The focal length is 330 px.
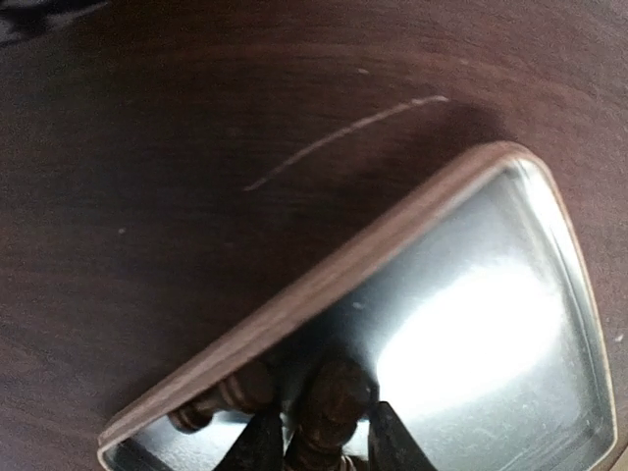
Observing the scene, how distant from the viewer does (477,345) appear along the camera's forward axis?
0.090 metres

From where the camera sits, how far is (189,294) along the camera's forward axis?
8.4 cm

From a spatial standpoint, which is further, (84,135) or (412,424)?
(412,424)

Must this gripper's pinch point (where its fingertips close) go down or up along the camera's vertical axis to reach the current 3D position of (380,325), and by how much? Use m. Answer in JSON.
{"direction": "up", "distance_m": 0.031}

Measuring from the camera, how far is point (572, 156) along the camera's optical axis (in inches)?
3.10

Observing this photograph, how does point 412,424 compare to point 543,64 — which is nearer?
point 543,64

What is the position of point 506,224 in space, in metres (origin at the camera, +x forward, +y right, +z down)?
(0.080, 0.050, -0.006)

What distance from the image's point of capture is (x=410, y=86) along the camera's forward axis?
0.240 ft

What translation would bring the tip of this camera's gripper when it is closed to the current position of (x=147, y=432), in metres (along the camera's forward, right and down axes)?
(0.002, -0.064, 0.015)

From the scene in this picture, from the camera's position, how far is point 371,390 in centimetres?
9.3

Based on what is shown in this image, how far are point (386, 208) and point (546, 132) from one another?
54 millimetres

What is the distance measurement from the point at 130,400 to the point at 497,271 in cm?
12.5

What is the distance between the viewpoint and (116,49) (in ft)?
0.216

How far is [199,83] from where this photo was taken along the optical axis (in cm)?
7.0

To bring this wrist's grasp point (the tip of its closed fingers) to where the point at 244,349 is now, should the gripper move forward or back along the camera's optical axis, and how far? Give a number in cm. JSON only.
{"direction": "back", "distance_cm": 1.8}

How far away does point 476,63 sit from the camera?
0.235 feet

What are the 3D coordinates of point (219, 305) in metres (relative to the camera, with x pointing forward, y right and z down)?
(0.085, -0.028, 0.016)

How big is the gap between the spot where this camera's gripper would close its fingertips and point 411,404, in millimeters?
27

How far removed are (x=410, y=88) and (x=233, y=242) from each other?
59 millimetres

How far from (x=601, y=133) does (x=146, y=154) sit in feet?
0.446

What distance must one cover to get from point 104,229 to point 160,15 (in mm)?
60

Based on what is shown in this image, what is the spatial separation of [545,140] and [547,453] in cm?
14.1

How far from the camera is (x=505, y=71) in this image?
7.2 centimetres

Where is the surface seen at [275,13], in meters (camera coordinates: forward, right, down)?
(0.067, -0.012, -0.057)
